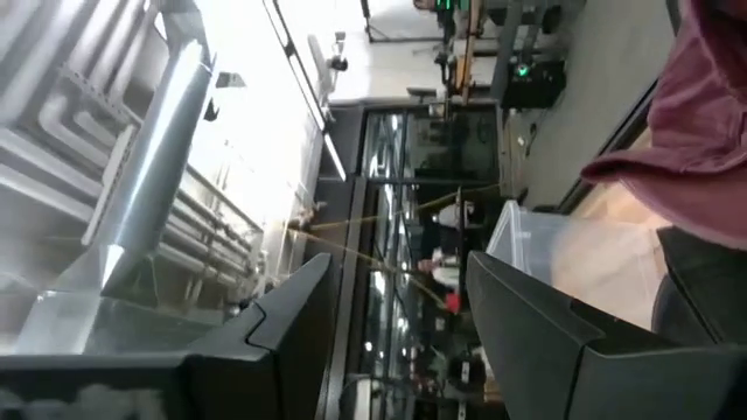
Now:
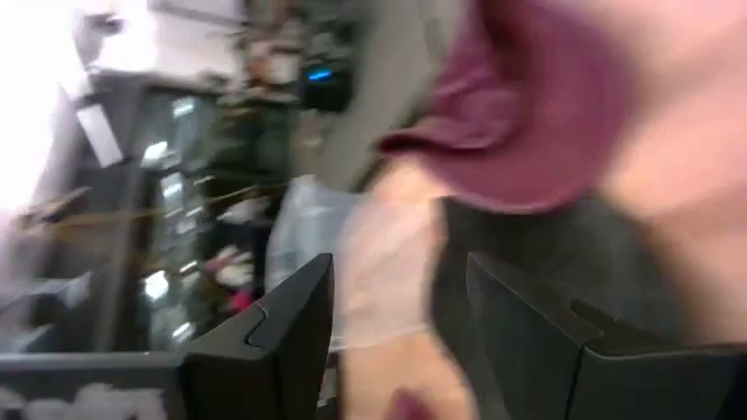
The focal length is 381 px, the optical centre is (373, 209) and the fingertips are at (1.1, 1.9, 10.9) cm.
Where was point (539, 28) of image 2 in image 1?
out of view
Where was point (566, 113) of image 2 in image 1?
out of view
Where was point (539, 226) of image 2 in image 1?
out of view
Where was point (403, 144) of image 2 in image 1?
[619, 169]
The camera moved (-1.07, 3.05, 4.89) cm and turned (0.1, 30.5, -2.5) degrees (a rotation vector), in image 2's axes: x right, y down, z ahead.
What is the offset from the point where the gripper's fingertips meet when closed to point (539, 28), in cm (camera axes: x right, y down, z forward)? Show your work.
In image 1: out of view, so can't triangulate
Depth ~ 28.8 cm
Right of the camera ~ 12.7 cm
Down from the camera ~ -13.8 cm
From the fingertips = (right, down, depth) - fingertips = (12.7, -13.8, 28.8) - (1.1, 1.9, 10.9) = (11.6, -15.7, 17.9) cm
Between the fingers? no
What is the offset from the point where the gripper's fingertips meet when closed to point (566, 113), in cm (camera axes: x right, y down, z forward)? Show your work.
In image 1: out of view, so can't triangulate
Depth ~ 26.6 cm
Right of the camera = (x - centre x) * depth / focal length = (566 - 373) * 26.6 / 381 = 13.5 cm
Down from the camera = (y - centre y) * depth / focal length = (113 - 209) * 26.6 / 381 = -6.7 cm
From the fingertips = (right, down, depth) - fingertips = (13.5, -6.7, 26.6) - (1.1, 1.9, 10.9) = (12.4, -8.6, 15.7) cm
Between the fingers? no
